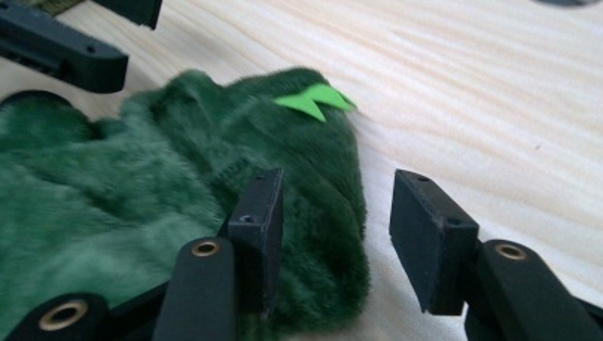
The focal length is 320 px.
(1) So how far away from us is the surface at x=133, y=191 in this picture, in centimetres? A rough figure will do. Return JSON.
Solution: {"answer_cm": 11}
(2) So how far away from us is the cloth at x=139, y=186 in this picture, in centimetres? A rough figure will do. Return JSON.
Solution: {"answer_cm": 11}
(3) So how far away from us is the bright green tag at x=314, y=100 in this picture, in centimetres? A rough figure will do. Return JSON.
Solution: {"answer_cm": 13}
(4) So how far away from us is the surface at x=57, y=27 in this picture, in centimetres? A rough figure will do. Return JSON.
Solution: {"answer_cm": 12}
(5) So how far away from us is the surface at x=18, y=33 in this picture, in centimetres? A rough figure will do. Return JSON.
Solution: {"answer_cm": 12}
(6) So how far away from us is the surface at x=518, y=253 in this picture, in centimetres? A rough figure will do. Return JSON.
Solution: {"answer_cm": 6}
